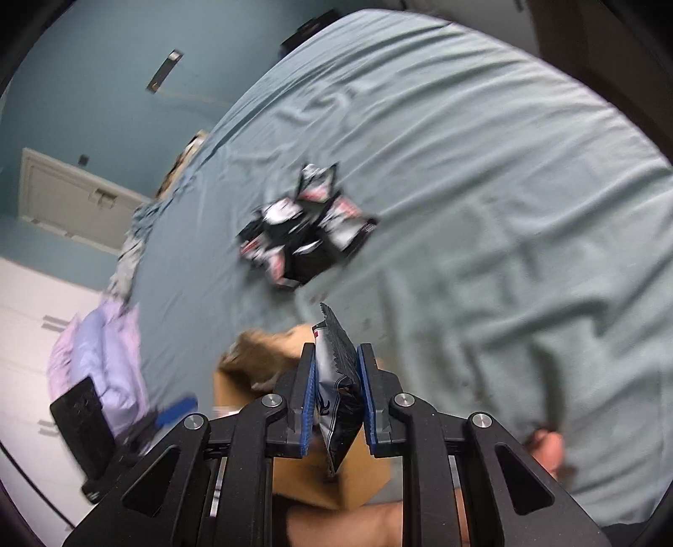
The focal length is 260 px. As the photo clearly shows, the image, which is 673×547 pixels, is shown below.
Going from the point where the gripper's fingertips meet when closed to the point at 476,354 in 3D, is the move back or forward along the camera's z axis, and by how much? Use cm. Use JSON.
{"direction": "forward", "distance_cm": 5.9}

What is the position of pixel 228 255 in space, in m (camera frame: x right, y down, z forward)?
(-0.201, -0.056, 0.448)

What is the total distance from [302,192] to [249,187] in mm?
185

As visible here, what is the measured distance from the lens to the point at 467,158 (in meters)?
0.224

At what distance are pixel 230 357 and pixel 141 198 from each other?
2352mm

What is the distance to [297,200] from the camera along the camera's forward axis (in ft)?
1.177

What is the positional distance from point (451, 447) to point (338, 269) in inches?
9.69

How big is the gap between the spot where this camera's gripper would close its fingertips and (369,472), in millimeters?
138

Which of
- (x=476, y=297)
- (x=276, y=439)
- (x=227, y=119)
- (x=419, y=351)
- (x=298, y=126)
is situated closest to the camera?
(x=276, y=439)

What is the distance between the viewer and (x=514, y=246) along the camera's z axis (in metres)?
0.183

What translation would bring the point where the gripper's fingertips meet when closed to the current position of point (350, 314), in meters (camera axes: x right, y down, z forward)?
(0.013, -0.005, 0.147)

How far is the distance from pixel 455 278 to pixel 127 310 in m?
1.396

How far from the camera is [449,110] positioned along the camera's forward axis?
24.7 centimetres

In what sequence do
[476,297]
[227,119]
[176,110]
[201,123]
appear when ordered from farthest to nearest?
[201,123]
[176,110]
[227,119]
[476,297]

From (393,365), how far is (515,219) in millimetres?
178

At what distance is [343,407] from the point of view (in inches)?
3.76

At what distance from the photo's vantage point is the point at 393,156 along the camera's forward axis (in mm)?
282

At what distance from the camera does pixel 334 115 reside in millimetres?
370

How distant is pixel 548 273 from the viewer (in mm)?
160

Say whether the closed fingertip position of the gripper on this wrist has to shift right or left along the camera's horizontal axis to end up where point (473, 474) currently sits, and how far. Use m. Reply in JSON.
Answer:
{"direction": "right", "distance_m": 0.036}

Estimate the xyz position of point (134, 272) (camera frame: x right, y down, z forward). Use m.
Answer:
(-0.998, -0.063, 0.991)

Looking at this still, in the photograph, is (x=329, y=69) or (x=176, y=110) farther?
(x=176, y=110)

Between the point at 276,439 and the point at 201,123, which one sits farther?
the point at 201,123

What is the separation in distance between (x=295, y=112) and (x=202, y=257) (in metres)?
0.372

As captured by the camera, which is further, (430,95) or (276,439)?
(430,95)

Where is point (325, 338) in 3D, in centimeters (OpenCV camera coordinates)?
(-0.6, 2.5, 12.3)

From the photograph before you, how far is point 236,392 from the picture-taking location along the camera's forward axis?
0.279m
